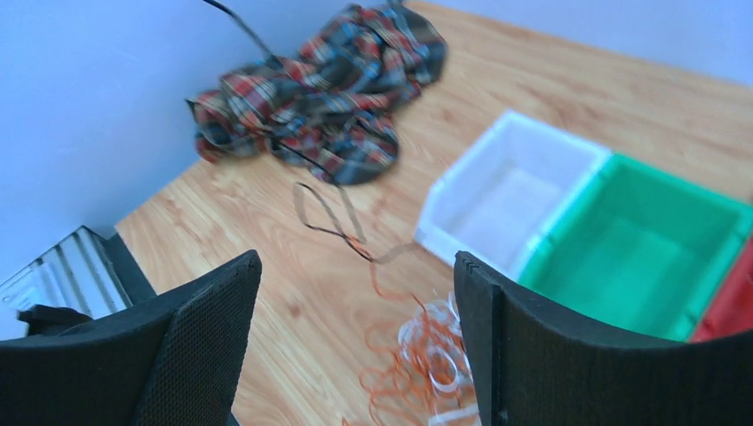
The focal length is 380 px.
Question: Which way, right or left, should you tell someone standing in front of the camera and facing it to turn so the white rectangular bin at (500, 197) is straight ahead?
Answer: left

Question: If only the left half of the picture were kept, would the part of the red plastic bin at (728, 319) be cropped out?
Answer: yes

